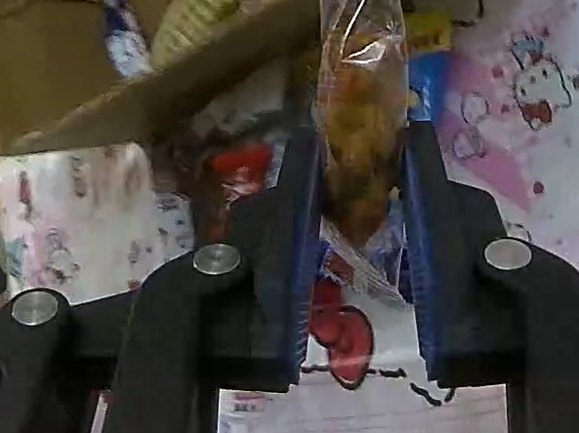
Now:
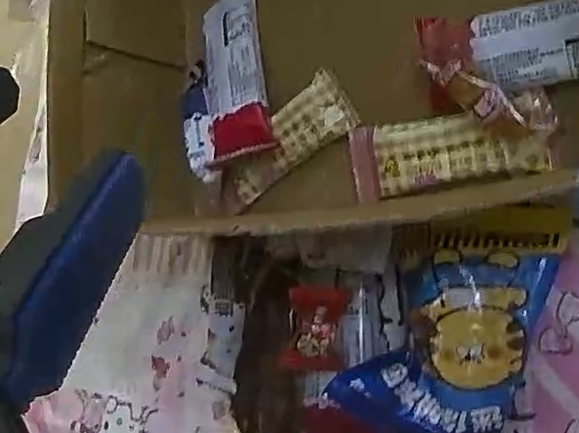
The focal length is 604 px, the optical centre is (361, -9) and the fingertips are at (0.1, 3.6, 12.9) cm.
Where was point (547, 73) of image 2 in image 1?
out of view
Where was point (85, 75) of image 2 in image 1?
[3, 18]
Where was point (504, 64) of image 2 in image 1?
out of view
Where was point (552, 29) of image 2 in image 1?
out of view
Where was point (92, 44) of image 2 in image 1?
out of view
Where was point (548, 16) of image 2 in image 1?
out of view
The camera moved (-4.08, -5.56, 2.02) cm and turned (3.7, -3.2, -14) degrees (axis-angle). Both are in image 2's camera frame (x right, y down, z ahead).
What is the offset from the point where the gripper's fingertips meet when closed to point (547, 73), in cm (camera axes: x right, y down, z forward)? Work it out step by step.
Match in image 1: out of view, so can't triangulate
Estimated depth ≈ 24.6 cm
Right of the camera ≈ 7.9 cm
Down from the camera ≈ 3.5 cm
Offset = (right, down, depth) − fingertips = (7.9, 3.5, 24.6) − (0.1, 3.6, 12.9) = (7.8, -0.1, 11.7) cm
If I closed now, would that point be between the fingertips? no
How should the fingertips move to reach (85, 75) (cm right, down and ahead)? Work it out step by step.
Match in image 1: (3, 18)
Lens distortion: too large to triangulate
Estimated depth ≈ 29.5 cm
Right of the camera ≈ -14.7 cm
Down from the camera ≈ 4.5 cm
Offset = (right, down, depth) − fingertips = (-14.7, 4.5, 29.5) − (0.1, 3.6, 12.9) = (-14.8, 0.9, 16.6) cm
If I closed now, would that point be between the fingertips? no
